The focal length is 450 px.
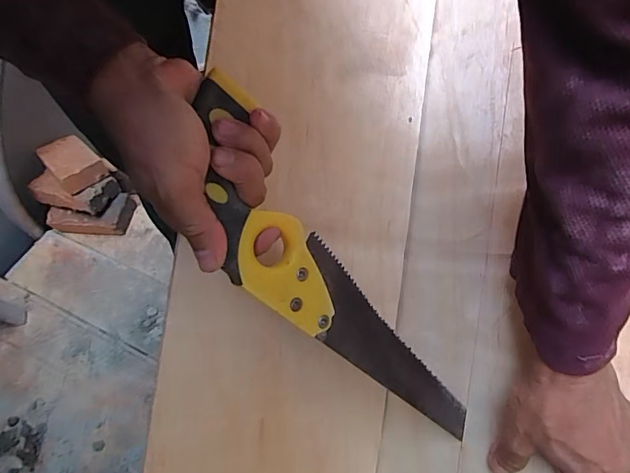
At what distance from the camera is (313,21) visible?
0.419 metres

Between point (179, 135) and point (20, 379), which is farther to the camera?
point (20, 379)

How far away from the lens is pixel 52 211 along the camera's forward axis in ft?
3.623

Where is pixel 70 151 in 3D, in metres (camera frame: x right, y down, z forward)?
(-0.565, -0.197, 1.082)

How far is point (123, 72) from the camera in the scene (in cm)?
25.0

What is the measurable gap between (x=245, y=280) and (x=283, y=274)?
27 millimetres

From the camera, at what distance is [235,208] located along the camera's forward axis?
286mm

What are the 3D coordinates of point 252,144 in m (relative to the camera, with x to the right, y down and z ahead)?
(-0.038, -0.057, 0.281)

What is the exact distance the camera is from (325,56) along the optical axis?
0.429m

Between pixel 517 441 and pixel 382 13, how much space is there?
41.9 centimetres

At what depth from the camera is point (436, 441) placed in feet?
1.341

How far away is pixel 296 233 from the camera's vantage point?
0.304 m

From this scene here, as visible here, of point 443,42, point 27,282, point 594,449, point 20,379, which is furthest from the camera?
point 27,282

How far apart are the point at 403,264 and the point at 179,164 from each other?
0.307 metres

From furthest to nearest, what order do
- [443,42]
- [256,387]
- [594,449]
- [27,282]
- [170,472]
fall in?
1. [27,282]
2. [443,42]
3. [256,387]
4. [170,472]
5. [594,449]

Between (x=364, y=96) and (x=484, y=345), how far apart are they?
271 mm

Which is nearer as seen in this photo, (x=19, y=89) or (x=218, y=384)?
(x=218, y=384)

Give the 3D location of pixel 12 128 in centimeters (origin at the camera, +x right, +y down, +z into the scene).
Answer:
(-66.8, -23.8, 104.4)

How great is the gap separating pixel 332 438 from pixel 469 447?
0.134 meters

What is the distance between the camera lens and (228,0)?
0.372 m

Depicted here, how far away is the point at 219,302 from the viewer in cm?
36.9

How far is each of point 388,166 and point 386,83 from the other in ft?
0.287

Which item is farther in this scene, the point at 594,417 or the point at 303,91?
the point at 303,91
